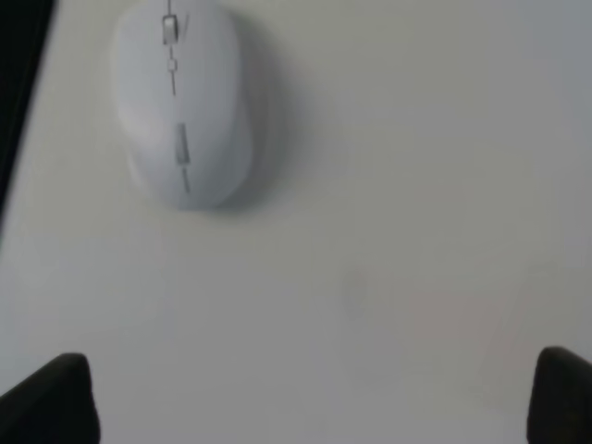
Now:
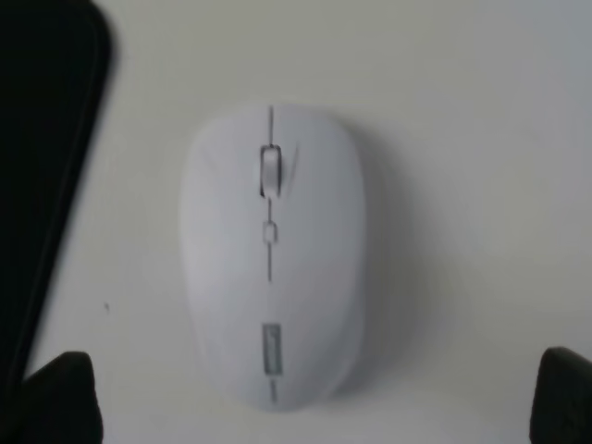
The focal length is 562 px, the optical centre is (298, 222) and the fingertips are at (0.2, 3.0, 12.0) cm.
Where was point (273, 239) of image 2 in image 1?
[175, 68]
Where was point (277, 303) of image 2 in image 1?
[181, 109]
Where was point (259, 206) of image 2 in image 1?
[163, 51]
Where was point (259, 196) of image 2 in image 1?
[163, 45]
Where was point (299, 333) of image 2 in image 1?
[199, 129]
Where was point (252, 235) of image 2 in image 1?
[159, 68]
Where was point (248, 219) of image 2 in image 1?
[155, 59]
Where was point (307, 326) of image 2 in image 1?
[206, 127]
